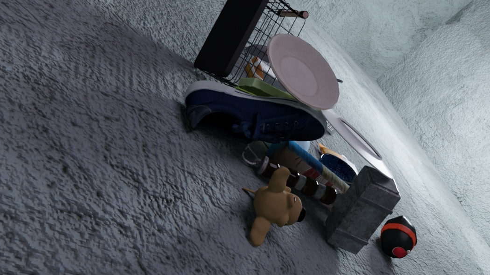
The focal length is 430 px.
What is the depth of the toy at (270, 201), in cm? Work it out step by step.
Edges: (249, 240), (304, 208)
Real span ~ 10.9 cm
Span in pixels = sqrt((304 - 249)**2 + (240 - 208)**2) = 64 px
Distance = focal length * real span / span in pixels = 430 * 10.9 / 64 = 73.2 cm
